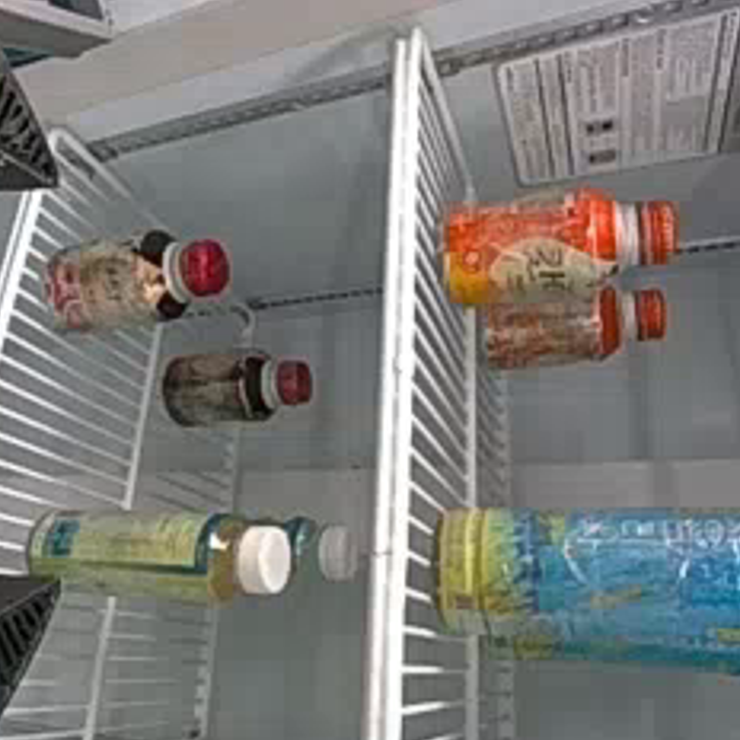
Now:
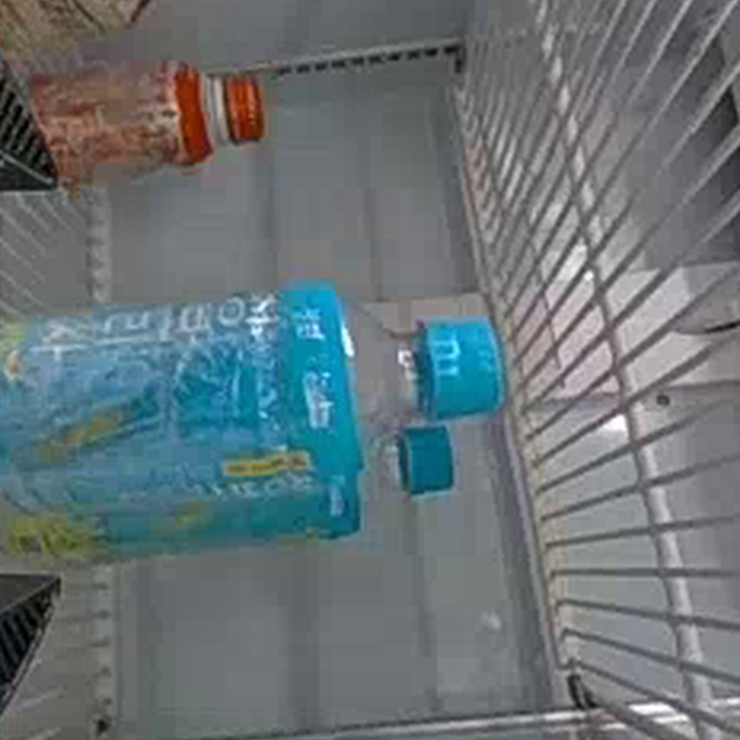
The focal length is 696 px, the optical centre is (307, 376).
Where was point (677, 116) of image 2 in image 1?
out of view
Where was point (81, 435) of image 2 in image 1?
[613, 599]
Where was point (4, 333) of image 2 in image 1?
[553, 525]
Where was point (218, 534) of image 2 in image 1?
[644, 656]
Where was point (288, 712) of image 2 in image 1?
out of view
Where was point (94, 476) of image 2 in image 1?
[617, 624]
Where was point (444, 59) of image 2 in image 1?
out of view
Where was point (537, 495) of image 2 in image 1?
out of view
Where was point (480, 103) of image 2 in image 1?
out of view
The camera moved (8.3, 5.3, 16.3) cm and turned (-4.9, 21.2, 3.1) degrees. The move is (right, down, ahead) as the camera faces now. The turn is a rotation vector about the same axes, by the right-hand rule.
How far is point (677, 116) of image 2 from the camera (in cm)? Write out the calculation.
Match in image 1: out of view, so can't triangulate
Depth: about 51.4 cm
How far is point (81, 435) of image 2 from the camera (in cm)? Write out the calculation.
Match in image 1: (613, 599)
Lens distortion: small
Without the rotation = (613, 599) rotated by (4.9, -21.2, -3.1) degrees = (343, 510)
Disparity in x = 343 - 81 = 262 px
Pixels from centre = 343 - 307 = 36 px
Depth = (focal length * move right - pixels from centre * move ahead) / disparity = (696 * 8.3 - 36 * 16.3) / 262 = (5776.8 - 586.8) / 262 = 5190 / 262 = 19.8 cm
